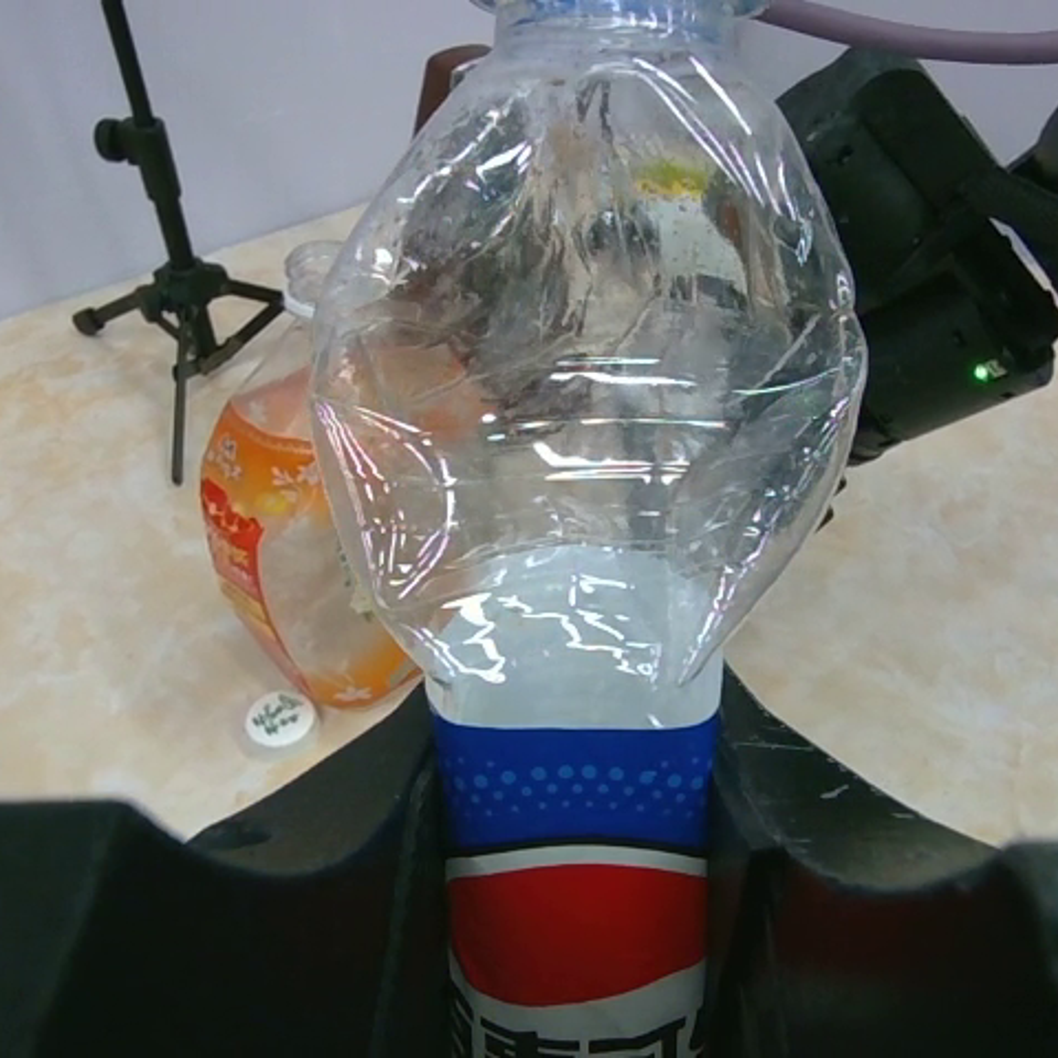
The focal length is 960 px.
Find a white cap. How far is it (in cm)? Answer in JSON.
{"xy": [283, 717], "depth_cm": 40.5}
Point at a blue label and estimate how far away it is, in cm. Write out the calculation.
Pixel: (543, 783)
Edges: (444, 784), (706, 784)
Size in the image = 706 - 444 = 262 px
True size ~ 2.5 cm
Distance = focal length * true size / size in the image = 960 * 2.5 / 262 = 9.2 cm
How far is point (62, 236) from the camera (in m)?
0.64
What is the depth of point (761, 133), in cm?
9.9
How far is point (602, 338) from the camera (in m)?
0.09
